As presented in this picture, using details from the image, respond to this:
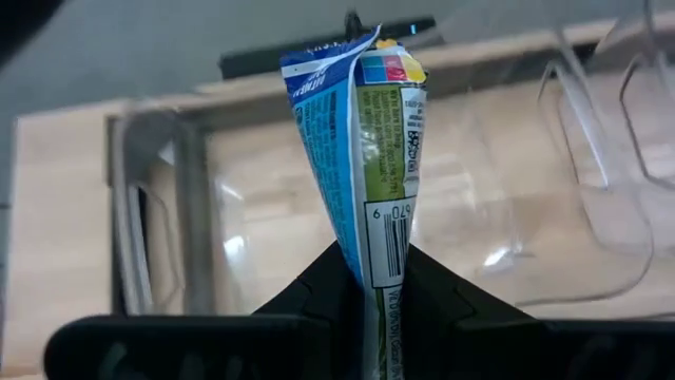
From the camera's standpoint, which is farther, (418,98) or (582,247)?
(582,247)

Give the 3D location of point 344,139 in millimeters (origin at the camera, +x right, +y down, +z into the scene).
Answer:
(1, -12, 74)

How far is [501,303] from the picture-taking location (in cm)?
6.4

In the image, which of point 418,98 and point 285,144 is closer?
point 418,98

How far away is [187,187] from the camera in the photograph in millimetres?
271

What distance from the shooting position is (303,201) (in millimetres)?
279

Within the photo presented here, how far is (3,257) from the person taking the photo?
287 millimetres

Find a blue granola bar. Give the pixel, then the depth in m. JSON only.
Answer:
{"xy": [363, 148], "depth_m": 0.073}

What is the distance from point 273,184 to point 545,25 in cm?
27.6

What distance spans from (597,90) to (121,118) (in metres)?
0.398

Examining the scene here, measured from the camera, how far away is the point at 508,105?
0.284 metres

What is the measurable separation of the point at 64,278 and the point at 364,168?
0.995 ft

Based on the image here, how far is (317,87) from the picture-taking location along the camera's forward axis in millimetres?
78

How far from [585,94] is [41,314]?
0.474 meters

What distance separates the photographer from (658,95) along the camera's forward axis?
0.913ft

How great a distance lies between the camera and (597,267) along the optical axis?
25.6 cm

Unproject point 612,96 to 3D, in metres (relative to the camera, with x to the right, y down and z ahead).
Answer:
(0.225, -0.080, 0.280)
